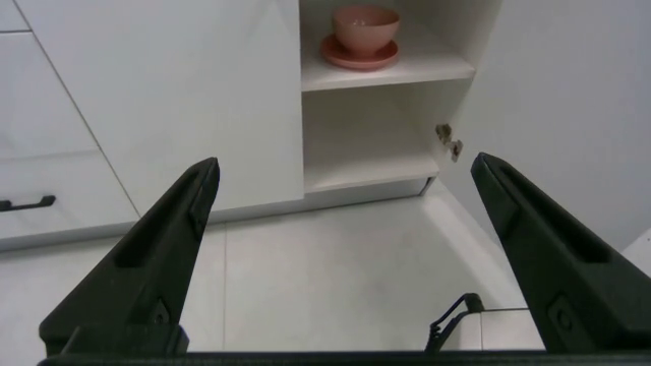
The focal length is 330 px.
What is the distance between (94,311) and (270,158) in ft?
2.18

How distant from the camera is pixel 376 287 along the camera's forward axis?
78.7cm

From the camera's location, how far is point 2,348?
0.67 metres

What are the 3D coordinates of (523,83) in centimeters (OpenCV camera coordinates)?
(35.3, -19.0, 59.6)

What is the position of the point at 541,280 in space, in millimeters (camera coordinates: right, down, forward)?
(58, 25, 90)

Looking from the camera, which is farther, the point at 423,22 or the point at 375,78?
the point at 423,22

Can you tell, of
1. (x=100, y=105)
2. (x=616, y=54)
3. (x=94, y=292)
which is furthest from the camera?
(x=100, y=105)

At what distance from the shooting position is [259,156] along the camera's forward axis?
71.0 cm

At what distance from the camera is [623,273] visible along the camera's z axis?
2.94 inches

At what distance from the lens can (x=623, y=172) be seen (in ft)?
1.58

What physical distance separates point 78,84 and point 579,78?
788 mm

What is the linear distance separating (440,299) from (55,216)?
0.88m

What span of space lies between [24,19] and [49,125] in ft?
0.58

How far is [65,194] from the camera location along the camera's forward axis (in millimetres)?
676

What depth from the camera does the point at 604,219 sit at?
0.52 m

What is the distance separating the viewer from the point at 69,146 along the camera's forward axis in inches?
23.75

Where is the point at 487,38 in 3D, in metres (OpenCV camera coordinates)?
(0.314, -0.296, 0.648)

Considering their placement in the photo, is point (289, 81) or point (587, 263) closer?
point (587, 263)

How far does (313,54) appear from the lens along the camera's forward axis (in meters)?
0.72

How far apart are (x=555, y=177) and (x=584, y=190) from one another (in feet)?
0.17

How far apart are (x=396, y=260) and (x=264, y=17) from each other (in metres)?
0.61

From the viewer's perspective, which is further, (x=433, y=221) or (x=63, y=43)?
(x=433, y=221)

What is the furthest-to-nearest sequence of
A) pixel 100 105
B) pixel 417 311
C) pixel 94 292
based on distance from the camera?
1. pixel 417 311
2. pixel 100 105
3. pixel 94 292
